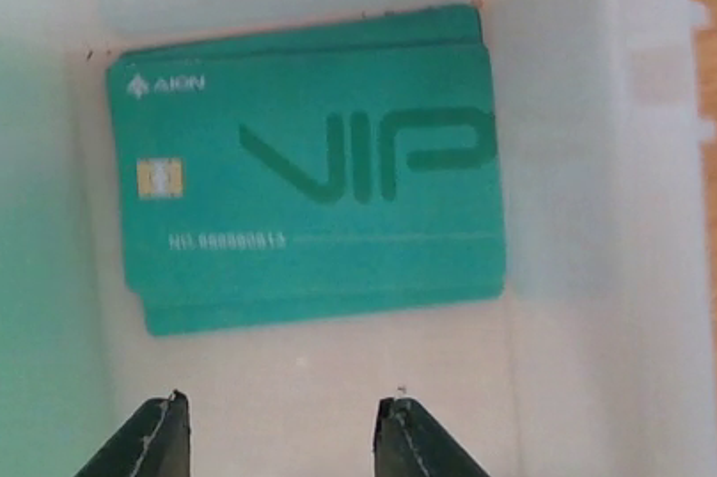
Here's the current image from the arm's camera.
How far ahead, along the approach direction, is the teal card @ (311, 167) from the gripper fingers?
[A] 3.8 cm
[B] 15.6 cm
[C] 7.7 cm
C

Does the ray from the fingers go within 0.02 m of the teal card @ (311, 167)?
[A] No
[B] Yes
B

